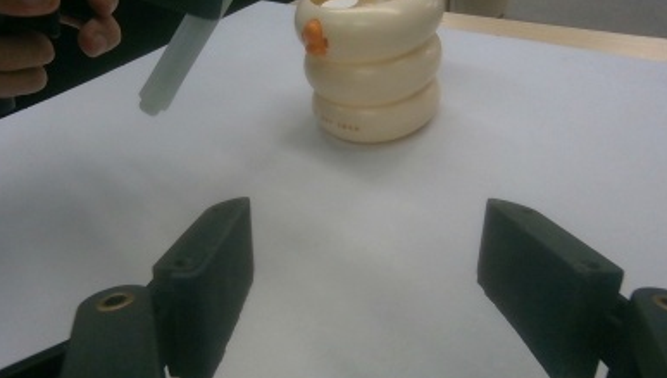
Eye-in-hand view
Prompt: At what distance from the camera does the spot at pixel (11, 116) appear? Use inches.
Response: 16.5 in

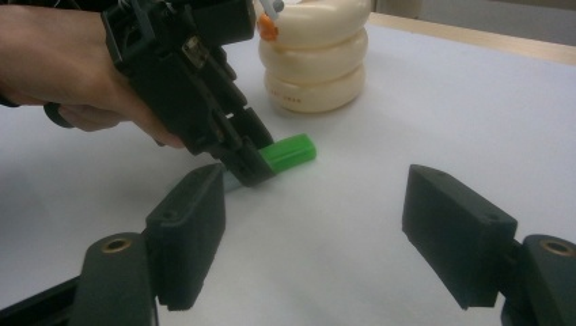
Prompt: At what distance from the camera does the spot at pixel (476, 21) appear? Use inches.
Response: 72.2 in

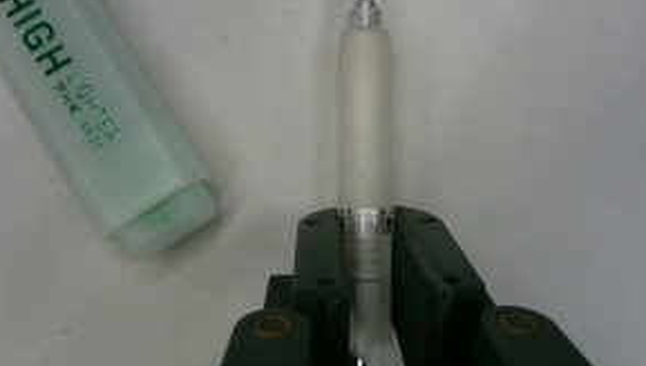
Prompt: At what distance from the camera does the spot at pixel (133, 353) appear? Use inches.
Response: 4.3 in

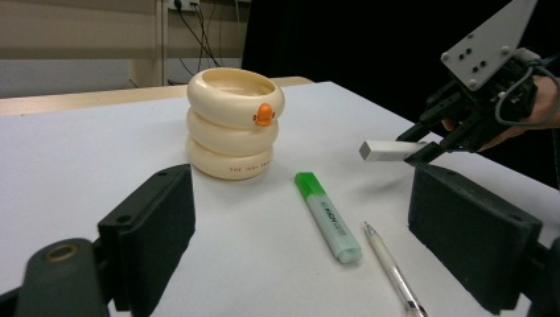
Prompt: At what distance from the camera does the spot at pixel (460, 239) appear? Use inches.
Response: 3.1 in

